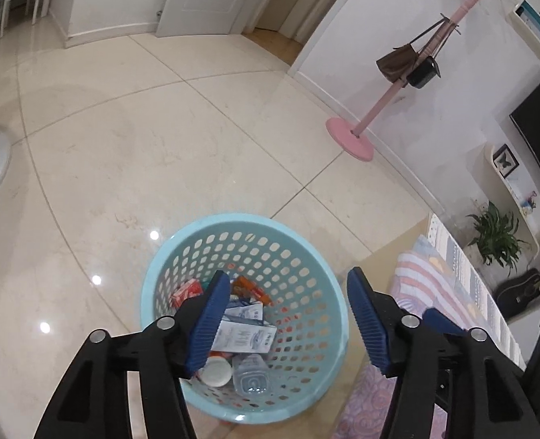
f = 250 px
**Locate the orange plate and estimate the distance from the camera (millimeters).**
I'd need a view that shows the orange plate, and this one doesn't.

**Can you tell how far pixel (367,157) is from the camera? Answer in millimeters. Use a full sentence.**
Pixel (367,157) sits 1386 mm from the camera.

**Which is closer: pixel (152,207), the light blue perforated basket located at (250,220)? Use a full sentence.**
Of pixel (152,207) and the light blue perforated basket located at (250,220), nearest the camera position is the light blue perforated basket located at (250,220).

